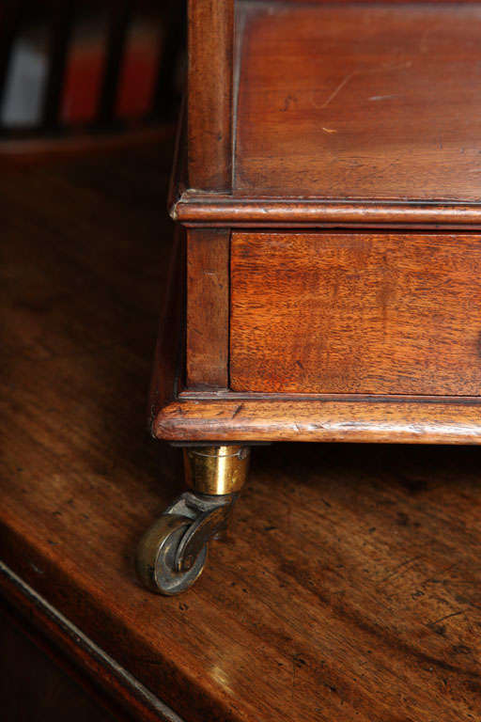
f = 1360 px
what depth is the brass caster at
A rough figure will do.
Relative to the camera, the brass caster sits at a depth of 23 inches.
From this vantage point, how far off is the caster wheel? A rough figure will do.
The distance from the camera to the caster wheel is 23 inches.
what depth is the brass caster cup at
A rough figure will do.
In camera coordinates, the brass caster cup has a depth of 23 inches.
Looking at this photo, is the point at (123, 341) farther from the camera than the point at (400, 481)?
Yes
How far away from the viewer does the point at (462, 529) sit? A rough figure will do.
The scene depth at the point at (462, 529) is 25 inches.
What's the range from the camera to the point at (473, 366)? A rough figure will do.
The distance from the camera to the point at (473, 366) is 22 inches.
